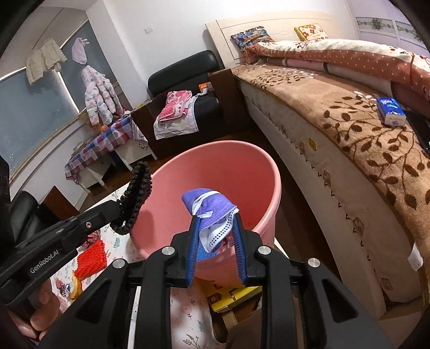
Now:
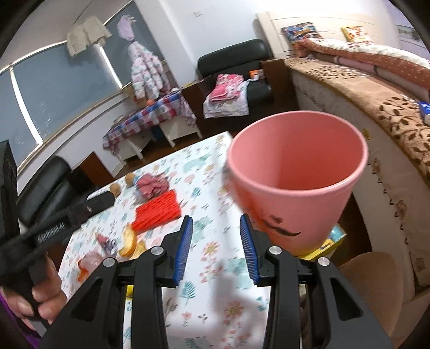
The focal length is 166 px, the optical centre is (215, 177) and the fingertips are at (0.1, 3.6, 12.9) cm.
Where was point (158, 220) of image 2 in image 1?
[91, 270]
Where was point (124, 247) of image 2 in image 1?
[73, 292]
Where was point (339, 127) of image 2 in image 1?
[257, 157]
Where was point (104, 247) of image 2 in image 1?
[60, 291]
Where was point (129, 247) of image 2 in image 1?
[75, 292]
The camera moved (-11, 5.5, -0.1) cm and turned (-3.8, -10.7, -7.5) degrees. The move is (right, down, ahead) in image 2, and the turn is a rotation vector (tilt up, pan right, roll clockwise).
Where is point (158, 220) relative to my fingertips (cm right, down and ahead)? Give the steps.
Same point in image 1: (91, 270)
Lens distortion: too large to triangulate
Depth ≈ 25.0 cm
Right of the camera ≈ -9.2 cm
Down from the camera ≈ 7.0 cm
From the fingertips = (right, down, depth) − fingertips = (-9.2, 7.0, 25.0) − (0.1, 3.6, 12.9) = (-9.3, 3.4, 12.1) cm
If I closed now, would that point be between the fingertips? no
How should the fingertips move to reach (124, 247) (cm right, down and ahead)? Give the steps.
Same point in image 1: (73, 292)
Lens distortion: too large to triangulate
Depth ≈ 22.1 cm
Right of the camera ≈ -14.8 cm
Down from the camera ≈ 11.5 cm
From the fingertips = (right, down, depth) − fingertips = (-14.8, 11.5, 22.1) − (0.1, 3.6, 12.9) = (-14.9, 7.9, 9.2) cm
If I closed now, would that point be between the fingertips? no
